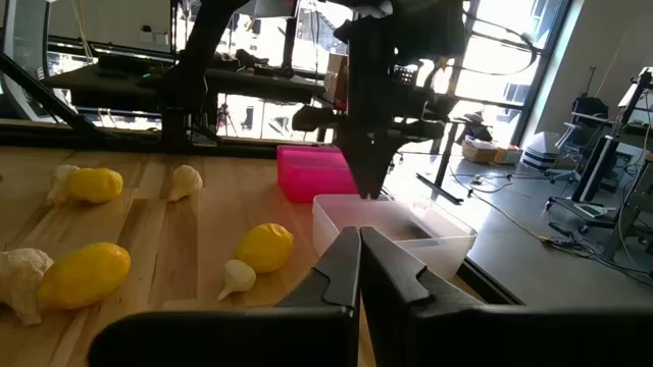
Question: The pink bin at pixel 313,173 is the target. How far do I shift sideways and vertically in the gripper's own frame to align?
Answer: 4.2 centimetres to the left and 12.1 centimetres down.

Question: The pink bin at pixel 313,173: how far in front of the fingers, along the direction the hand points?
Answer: 42.4 centimetres.

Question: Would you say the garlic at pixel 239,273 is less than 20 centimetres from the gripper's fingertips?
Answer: No.

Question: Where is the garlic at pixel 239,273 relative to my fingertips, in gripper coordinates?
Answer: 10.4 centimetres to the left, 14.3 centimetres down and 18.1 centimetres forward.

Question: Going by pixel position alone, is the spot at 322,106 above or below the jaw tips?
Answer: Above.

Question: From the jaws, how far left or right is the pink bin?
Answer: 4.2 centimetres to the left.

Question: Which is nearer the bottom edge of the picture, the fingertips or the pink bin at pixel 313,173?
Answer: The fingertips.

